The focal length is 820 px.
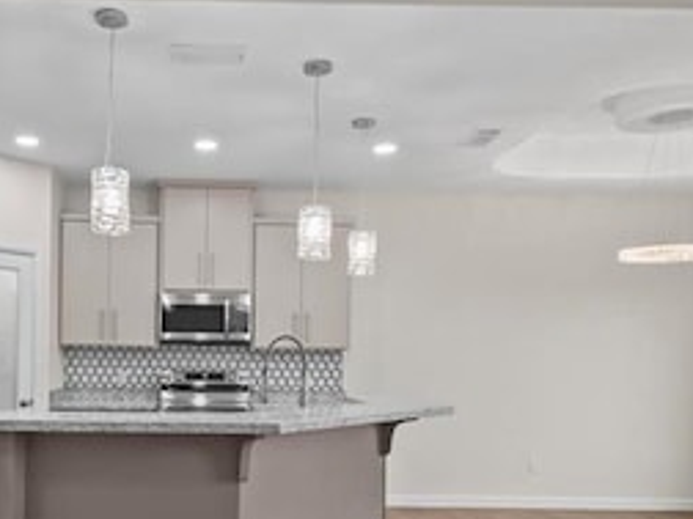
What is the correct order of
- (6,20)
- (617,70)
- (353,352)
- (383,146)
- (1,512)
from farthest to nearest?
(353,352)
(383,146)
(617,70)
(6,20)
(1,512)

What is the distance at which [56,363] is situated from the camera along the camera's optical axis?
21.0ft

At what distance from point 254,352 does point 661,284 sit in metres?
3.53

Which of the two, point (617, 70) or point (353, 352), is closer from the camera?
point (617, 70)

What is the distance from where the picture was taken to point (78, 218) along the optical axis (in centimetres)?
641

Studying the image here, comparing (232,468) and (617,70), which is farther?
(617,70)

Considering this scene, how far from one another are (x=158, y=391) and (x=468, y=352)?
8.80 ft

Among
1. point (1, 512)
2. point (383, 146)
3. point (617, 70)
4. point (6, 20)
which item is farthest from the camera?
point (383, 146)

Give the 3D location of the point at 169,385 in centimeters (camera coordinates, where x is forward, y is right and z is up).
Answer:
(638, -143, -102)

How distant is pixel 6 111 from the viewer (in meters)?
4.77

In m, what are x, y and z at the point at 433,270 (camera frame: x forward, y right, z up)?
(7.30, 0.69, -0.13)

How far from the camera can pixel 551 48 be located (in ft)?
13.2

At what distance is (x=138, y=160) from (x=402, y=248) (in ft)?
7.96

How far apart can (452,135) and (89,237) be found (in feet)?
9.57

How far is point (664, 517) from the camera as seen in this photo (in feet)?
23.1

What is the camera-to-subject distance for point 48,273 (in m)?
6.25

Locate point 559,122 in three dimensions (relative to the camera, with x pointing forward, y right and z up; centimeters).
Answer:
(535, 123, 79)

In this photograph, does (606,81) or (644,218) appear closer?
(606,81)

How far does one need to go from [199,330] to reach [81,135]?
192 centimetres

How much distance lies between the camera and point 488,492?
715cm

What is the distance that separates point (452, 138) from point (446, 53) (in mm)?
1607

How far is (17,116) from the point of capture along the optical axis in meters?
4.89

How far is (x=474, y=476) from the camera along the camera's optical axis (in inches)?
282
